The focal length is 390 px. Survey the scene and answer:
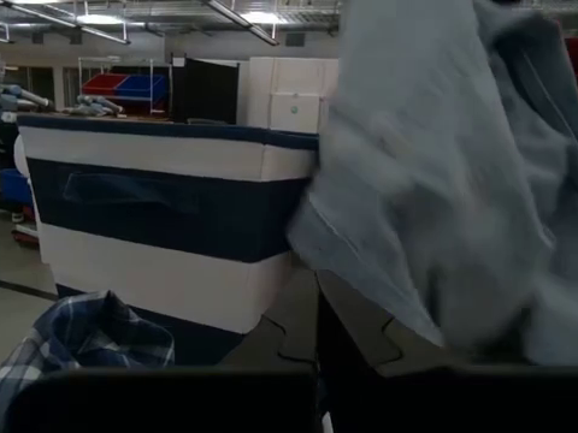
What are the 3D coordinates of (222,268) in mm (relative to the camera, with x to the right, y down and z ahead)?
(-52, 40, 300)

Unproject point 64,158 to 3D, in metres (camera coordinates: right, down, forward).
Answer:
(-0.178, -0.046, 0.306)

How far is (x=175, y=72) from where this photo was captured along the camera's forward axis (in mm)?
3477

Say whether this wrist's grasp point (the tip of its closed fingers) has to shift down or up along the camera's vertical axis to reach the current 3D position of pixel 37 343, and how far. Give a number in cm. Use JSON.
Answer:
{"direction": "down", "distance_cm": 3.8}

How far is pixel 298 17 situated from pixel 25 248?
3775mm

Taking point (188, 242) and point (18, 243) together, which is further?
point (18, 243)

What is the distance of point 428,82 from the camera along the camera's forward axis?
0.823ft

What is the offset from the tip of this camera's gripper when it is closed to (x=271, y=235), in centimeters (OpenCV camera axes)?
(-2.1, -0.7, 17.6)

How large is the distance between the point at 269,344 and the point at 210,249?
240 millimetres

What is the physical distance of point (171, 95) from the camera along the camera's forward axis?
11.676 ft

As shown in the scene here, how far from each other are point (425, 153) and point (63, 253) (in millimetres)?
302

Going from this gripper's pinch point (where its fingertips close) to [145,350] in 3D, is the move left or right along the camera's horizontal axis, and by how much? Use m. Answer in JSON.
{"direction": "left", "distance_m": 0.092}

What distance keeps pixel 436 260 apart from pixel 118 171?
23.5 centimetres

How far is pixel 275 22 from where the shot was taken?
15.202 feet

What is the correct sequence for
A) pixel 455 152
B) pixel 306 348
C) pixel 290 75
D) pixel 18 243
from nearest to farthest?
pixel 306 348
pixel 455 152
pixel 18 243
pixel 290 75

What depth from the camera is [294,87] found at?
3.751m

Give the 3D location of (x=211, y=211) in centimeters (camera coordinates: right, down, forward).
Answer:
(-5.7, -0.4, 28.6)

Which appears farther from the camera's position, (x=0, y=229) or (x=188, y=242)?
(x=0, y=229)

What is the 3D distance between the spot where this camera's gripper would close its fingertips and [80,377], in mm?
80

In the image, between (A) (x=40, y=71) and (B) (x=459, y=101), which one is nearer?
(B) (x=459, y=101)

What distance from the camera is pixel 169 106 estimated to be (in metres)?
3.585

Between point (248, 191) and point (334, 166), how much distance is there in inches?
2.43

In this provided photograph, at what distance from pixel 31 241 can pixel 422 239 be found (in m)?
3.063

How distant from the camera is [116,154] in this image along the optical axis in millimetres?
289

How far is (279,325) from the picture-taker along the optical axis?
7.1cm

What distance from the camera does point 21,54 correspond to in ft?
15.400

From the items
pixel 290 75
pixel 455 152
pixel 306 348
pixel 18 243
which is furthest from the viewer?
pixel 290 75
